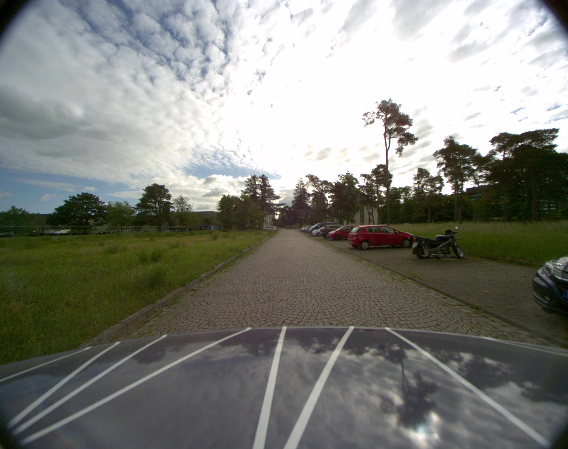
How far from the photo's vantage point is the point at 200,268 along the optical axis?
24.1 feet

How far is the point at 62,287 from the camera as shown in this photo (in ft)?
15.2

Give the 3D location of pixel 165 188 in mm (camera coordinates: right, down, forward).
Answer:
(-47509, -14934, 78916)

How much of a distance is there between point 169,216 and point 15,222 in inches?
2349

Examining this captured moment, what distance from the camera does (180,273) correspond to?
5.95 metres

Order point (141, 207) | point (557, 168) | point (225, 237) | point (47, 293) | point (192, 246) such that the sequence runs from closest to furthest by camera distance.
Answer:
point (47, 293), point (192, 246), point (225, 237), point (557, 168), point (141, 207)

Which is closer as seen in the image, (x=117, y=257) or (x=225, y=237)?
(x=117, y=257)

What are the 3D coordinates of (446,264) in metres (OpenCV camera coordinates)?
(6.54, 1.50, 8.07)

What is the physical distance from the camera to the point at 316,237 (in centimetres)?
2880

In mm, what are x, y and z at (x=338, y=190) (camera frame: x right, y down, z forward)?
(14078, -9457, 52464)

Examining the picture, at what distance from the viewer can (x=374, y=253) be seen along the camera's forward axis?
1178cm

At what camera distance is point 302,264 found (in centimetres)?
838

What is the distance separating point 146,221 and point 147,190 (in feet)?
38.0

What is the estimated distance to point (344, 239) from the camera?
19.6 m

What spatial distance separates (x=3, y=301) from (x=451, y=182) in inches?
2603

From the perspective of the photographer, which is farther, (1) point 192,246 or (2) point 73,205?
(2) point 73,205

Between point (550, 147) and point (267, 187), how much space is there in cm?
6539

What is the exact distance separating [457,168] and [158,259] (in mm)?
56413

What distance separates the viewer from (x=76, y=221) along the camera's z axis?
237 ft

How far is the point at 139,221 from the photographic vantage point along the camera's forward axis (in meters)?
68.9

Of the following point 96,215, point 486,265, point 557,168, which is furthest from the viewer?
point 96,215

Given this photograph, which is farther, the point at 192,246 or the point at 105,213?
the point at 105,213

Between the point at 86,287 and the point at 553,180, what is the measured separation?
205ft
